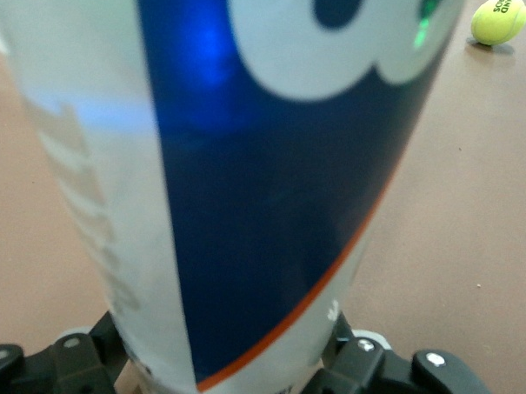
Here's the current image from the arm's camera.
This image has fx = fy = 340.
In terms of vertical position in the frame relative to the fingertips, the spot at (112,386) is further down.
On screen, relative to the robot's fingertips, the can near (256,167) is higher.
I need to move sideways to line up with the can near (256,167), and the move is 12 millimeters to the right.
